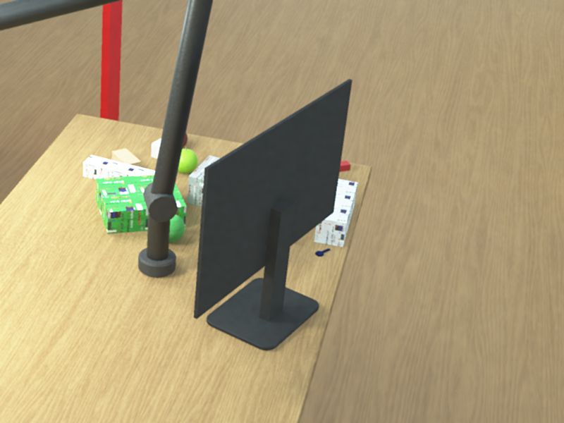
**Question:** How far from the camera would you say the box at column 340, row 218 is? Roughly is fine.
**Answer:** Somewhere near 2.8 meters.

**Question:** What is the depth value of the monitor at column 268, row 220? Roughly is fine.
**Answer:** I'd estimate 2.4 meters.

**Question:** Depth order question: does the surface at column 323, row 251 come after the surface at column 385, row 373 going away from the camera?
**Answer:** no

